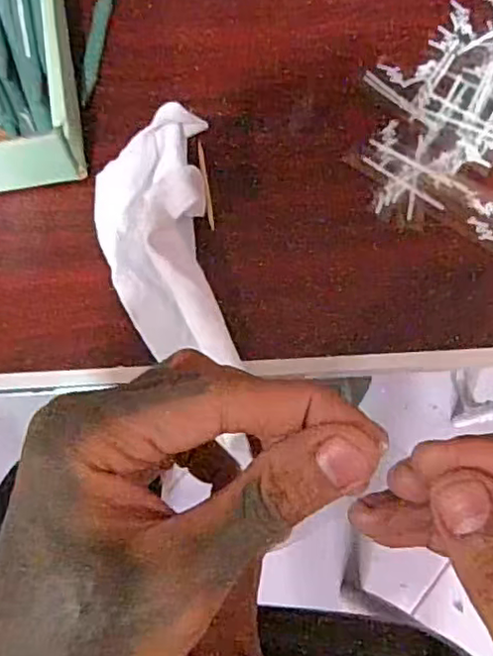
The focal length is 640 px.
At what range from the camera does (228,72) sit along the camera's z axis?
408 millimetres

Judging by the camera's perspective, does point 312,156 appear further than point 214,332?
Yes

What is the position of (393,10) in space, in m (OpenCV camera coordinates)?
(0.096, -0.207, 0.416)

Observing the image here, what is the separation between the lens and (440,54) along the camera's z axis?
407 mm

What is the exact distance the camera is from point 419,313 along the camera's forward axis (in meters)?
0.374

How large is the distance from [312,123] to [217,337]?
15.3 cm

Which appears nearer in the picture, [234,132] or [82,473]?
[82,473]

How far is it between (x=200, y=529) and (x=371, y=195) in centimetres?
26.5

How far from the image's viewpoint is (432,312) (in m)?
0.375

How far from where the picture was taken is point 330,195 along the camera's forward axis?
0.387 m

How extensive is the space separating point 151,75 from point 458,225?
0.213 metres

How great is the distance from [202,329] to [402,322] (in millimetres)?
118

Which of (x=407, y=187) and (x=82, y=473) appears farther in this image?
(x=407, y=187)

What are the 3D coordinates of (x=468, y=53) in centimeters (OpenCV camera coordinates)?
(14.2, -17.6, 40.7)

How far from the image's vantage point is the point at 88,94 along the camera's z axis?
1.293ft

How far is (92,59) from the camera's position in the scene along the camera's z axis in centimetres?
40.0

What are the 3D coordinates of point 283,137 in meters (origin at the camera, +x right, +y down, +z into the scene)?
(0.023, -0.119, 0.397)

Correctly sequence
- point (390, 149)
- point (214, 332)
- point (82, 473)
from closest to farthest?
point (82, 473) → point (214, 332) → point (390, 149)

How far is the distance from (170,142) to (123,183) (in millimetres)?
35

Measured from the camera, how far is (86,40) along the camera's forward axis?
0.402m

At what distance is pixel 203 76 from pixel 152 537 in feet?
1.050

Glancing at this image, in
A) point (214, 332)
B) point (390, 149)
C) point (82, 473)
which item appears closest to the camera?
point (82, 473)

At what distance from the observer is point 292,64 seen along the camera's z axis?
40.9cm
